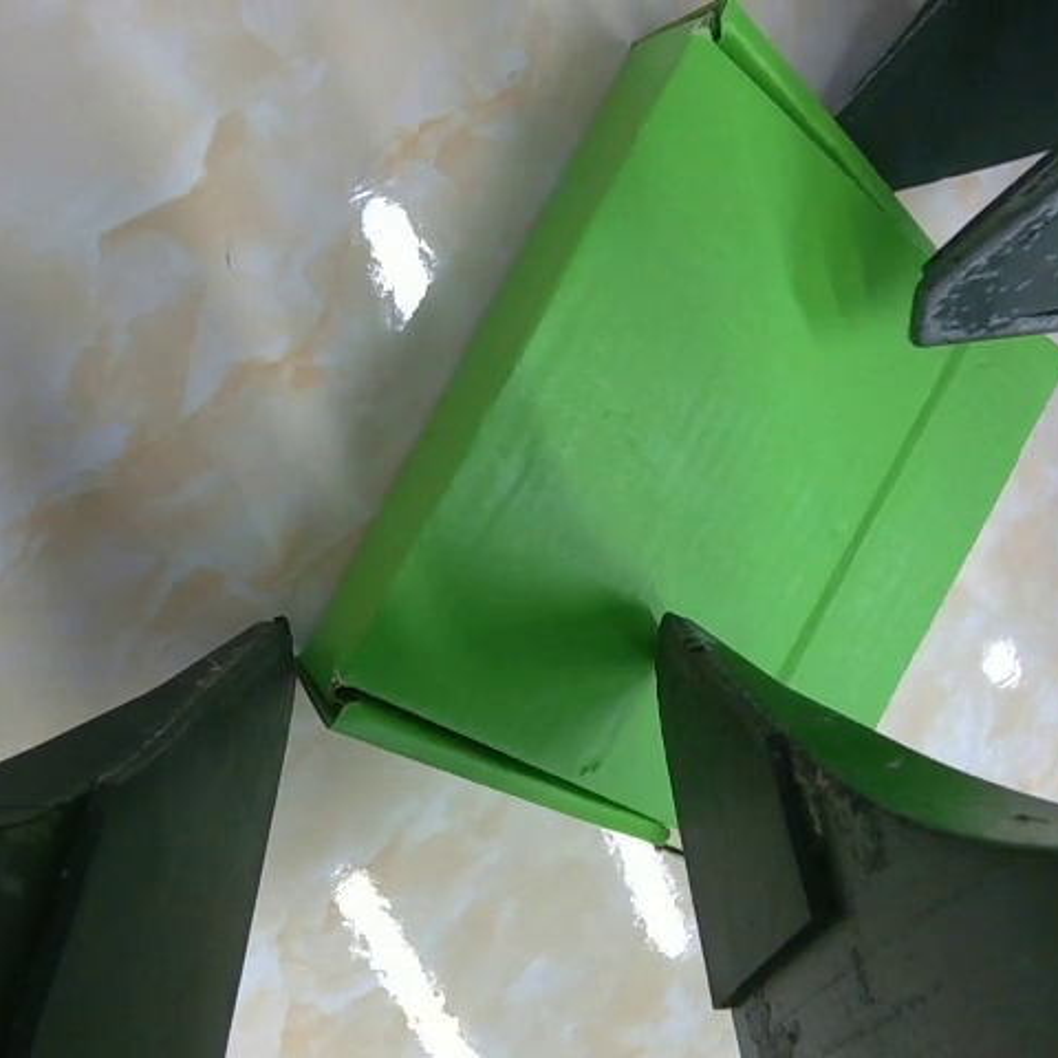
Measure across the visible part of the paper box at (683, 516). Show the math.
Actual span ≈ 12.7 cm
Edge pixels: (529, 799), (873, 168)
Span in the image = √((873 − 529)² + (799 − 168)²) = 719 px
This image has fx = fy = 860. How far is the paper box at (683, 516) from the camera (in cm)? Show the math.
Depth = focal length × actual span / span in the image = 860 × 12.7 / 719 = 15.2 cm
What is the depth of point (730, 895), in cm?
10.4
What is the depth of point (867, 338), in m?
0.156
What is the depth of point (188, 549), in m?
0.142
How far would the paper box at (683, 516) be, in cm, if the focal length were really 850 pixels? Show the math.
Depth = focal length × actual span / span in the image = 850 × 12.7 / 719 = 15.0 cm
